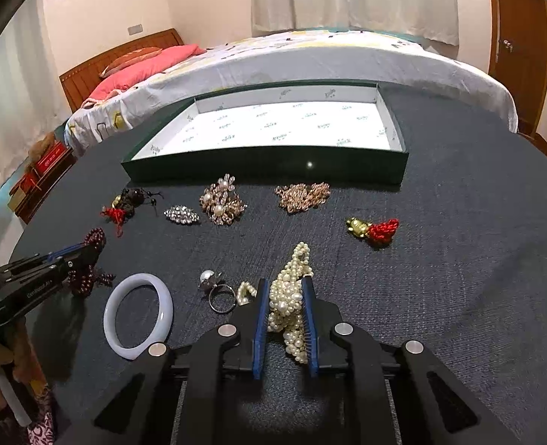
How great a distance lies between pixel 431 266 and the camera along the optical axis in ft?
0.42

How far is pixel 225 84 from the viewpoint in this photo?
569mm

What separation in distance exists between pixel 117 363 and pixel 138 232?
0.13 m

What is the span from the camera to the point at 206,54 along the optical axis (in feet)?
3.65

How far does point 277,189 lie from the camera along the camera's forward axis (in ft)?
0.67

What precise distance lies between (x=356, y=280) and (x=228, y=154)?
0.15m

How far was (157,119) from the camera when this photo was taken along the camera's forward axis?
0.49 metres

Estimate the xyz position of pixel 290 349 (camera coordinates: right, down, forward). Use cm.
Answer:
(0.8, 6.7, 11.0)

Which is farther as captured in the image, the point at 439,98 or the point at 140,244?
the point at 439,98

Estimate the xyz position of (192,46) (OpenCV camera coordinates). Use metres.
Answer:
(-0.624, -1.303, 1.270)

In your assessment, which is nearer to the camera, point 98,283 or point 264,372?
point 264,372

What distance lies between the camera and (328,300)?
0.13 metres

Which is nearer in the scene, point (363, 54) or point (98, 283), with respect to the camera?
point (98, 283)

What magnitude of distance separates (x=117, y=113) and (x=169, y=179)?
2.799 feet

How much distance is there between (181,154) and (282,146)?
0.354ft

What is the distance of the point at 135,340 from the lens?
130mm

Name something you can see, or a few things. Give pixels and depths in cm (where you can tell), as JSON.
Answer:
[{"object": "pearl ring", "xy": [215, 289]}, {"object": "pearl necklace", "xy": [290, 296]}, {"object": "tray", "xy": [268, 164], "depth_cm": 20.6}, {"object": "white bangle", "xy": [138, 315]}, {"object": "crystal brooch", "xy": [182, 214], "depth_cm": 20.0}, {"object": "bed", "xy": [301, 55], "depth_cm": 46.4}]

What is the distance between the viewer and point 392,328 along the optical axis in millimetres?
110
